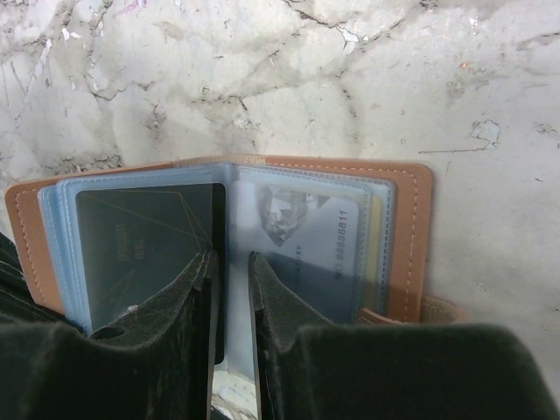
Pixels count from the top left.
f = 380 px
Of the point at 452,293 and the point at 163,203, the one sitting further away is the point at 163,203.
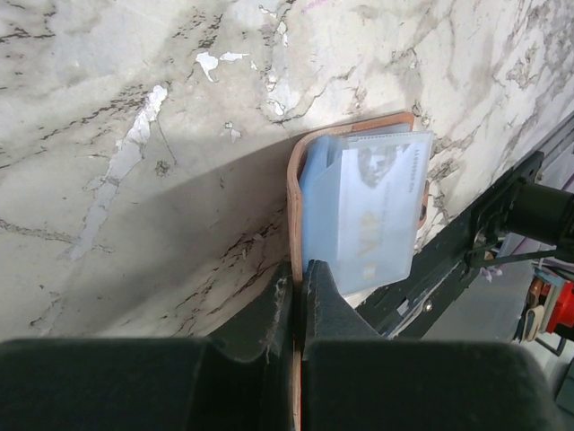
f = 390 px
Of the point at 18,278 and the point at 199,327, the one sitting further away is the point at 199,327.
